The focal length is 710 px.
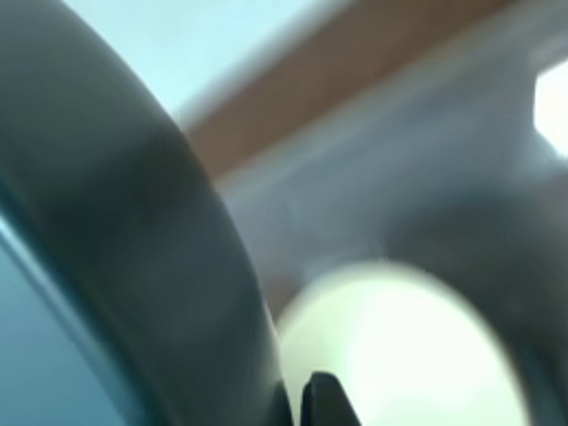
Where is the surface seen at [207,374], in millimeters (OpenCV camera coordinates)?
(-7, 15, 69)

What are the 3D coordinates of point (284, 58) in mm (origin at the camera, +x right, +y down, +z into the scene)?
(0, -125, 571)

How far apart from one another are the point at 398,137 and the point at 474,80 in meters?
0.041

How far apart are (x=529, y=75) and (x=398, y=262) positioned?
19.9 cm

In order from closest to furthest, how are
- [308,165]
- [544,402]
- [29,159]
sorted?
[29,159] < [308,165] < [544,402]

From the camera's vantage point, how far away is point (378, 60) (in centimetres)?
50.2

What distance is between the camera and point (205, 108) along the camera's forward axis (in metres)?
0.631

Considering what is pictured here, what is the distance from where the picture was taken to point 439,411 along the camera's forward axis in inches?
15.41

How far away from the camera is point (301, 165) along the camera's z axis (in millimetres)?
354

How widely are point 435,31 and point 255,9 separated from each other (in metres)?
0.134

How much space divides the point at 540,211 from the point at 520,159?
3.4 centimetres

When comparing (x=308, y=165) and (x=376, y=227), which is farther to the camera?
(x=376, y=227)

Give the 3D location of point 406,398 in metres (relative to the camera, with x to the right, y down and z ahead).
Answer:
(0.069, 0.103, 0.404)

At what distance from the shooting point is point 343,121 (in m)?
0.335

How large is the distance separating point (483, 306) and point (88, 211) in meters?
0.383

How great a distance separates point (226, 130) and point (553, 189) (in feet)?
0.983

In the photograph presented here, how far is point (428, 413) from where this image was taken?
0.395 m

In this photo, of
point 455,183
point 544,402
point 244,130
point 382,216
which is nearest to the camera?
point 544,402

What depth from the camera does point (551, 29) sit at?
0.913ft

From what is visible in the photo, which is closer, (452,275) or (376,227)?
(452,275)

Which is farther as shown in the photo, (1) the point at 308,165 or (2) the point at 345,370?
(2) the point at 345,370

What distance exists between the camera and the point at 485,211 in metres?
0.424

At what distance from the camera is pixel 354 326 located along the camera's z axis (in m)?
0.399
